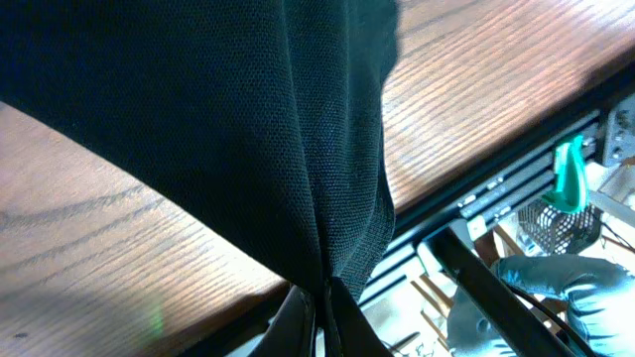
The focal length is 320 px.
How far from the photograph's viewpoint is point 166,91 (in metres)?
0.129

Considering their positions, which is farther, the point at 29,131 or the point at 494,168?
the point at 494,168

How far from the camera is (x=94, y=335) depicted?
8.73 inches

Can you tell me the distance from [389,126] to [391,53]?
0.046 m

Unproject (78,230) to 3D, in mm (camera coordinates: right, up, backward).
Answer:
(-134, -29, -178)

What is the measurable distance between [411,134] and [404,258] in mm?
103

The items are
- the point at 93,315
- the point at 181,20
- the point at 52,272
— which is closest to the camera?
the point at 181,20

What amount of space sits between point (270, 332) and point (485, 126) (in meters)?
0.232

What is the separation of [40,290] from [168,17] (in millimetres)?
179

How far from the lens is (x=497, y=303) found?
0.192 m

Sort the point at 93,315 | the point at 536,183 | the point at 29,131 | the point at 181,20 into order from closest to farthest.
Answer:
the point at 181,20
the point at 29,131
the point at 93,315
the point at 536,183

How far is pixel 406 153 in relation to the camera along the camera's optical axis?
8.92 inches

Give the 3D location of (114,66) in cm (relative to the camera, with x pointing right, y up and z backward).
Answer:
(-8.3, 4.5, -12.9)

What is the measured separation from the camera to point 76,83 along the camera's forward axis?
12.9cm

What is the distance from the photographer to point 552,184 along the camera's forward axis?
27.3 cm

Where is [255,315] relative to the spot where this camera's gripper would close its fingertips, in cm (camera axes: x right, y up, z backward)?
(-5.1, -7.7, -16.3)

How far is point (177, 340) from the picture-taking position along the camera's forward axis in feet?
0.827

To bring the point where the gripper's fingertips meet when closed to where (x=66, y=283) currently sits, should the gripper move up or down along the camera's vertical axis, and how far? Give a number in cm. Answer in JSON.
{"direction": "down", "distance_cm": 2.9}

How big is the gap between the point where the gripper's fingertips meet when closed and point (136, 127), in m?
0.099

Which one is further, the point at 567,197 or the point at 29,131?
the point at 567,197

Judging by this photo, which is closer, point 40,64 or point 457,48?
point 40,64

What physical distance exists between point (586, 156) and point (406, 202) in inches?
6.49

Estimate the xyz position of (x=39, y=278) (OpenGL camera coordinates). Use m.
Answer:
(-0.163, -0.058, -0.185)

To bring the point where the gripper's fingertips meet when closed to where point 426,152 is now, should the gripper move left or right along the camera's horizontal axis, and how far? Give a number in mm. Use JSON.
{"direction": "right", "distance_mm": 78}

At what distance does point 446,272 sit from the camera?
23.9cm

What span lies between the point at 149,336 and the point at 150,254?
0.084 meters

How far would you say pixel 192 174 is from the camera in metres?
0.125
